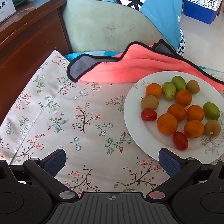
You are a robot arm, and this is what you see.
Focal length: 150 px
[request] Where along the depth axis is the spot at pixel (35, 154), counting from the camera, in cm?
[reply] 23.9 centimeters.
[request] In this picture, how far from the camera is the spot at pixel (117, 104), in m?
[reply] 0.287 meters.
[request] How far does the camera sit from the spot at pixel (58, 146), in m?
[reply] 0.245 meters.
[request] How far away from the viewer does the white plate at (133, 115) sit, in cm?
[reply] 25.5 centimeters.
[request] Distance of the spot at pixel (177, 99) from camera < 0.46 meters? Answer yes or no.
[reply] Yes.
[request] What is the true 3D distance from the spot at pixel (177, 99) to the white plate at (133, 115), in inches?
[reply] 3.3 inches.
